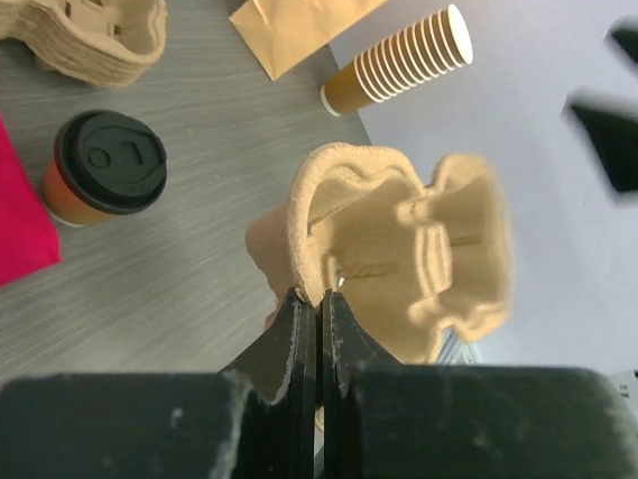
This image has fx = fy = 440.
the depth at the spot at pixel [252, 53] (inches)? 26.7
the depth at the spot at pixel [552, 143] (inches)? 29.6
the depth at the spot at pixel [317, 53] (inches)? 32.5
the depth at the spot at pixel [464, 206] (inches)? 11.1
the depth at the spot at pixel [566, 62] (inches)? 27.7
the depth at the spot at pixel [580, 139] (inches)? 28.7
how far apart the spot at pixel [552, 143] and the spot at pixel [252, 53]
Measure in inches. 20.7
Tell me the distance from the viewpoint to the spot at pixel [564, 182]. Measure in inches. 30.1
